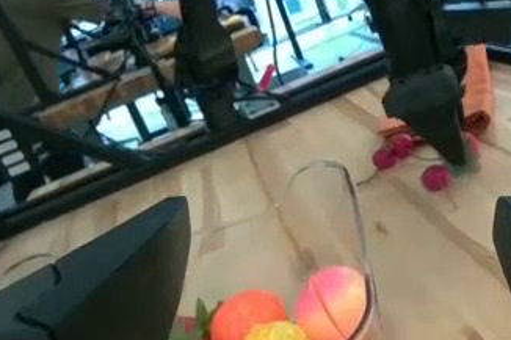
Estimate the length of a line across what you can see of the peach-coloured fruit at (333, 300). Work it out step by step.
True size ≈ 5.0 cm
Edges: (310, 337), (355, 269)
Size in the image = √((355 - 310)² + (337 - 269)²) = 82 px
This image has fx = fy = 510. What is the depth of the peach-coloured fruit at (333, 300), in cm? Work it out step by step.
Distance from the camera = focal length · true size / size in the image = 510 · 5.0 / 82 = 31.1 cm
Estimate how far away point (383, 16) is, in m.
0.42
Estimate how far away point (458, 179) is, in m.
0.46
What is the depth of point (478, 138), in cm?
51.3
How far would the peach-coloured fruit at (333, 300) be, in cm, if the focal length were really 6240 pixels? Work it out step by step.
Distance from the camera = focal length · true size / size in the image = 6240 · 5.0 / 82 = 380.5 cm
